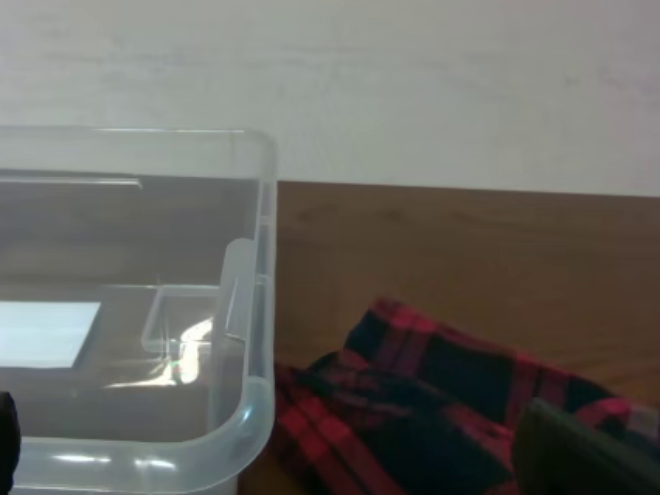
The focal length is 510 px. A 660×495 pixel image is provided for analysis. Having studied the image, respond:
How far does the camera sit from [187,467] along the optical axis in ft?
0.419

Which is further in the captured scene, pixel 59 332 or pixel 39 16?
pixel 39 16

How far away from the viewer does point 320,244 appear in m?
0.496

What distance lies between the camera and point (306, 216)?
54.6cm

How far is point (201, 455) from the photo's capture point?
0.425ft

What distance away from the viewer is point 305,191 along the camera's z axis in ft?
1.961

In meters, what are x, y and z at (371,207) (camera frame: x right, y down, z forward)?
(0.045, -0.045, 0.577)

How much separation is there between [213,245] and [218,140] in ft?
0.261

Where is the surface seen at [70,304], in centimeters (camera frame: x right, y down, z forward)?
(-19.2, 4.3, 35.0)

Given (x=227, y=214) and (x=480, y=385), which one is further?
(x=227, y=214)

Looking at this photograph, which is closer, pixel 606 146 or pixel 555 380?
pixel 555 380

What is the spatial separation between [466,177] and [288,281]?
0.286 metres

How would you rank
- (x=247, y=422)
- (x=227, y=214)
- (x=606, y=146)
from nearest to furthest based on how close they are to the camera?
(x=247, y=422) → (x=227, y=214) → (x=606, y=146)

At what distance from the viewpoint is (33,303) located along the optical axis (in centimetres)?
34.8

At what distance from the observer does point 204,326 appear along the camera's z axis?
354 millimetres

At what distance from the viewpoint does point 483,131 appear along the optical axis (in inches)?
23.12

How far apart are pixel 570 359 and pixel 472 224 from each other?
0.204 metres

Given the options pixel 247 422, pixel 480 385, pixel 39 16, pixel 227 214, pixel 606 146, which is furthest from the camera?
pixel 606 146

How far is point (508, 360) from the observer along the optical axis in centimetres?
30.7

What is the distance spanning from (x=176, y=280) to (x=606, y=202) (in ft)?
1.682

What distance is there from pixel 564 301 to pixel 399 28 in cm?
30.6

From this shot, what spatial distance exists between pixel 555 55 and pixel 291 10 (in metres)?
0.276

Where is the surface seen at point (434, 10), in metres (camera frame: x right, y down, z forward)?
(0.102, -0.237, 0.521)
